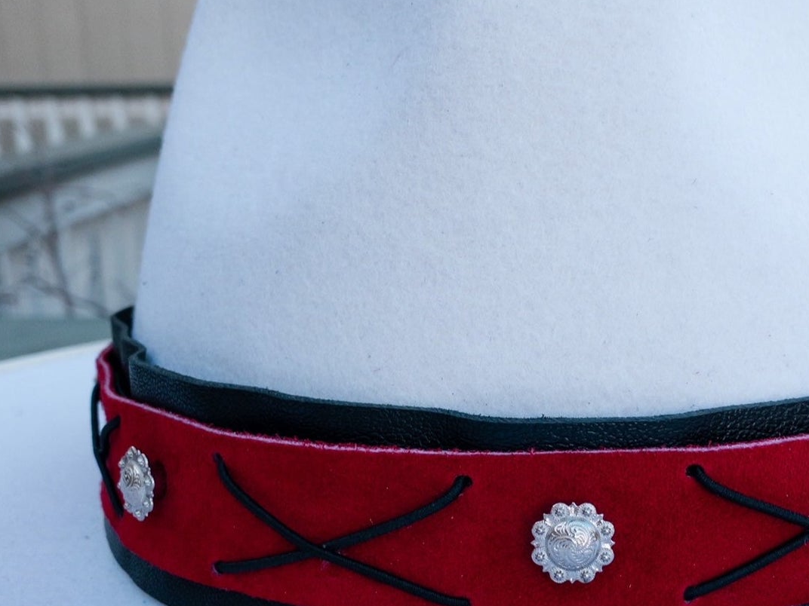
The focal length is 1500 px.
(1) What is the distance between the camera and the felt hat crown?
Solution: 277 millimeters
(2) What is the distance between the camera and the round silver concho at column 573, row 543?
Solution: 270 millimeters
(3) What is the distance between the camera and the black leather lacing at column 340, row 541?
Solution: 279 millimeters
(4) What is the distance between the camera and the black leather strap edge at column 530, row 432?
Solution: 270 millimeters
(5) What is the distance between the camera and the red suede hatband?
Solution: 269 millimeters
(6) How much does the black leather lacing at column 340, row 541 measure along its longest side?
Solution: 50 millimeters
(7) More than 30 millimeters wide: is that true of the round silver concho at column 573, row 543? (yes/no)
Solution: No
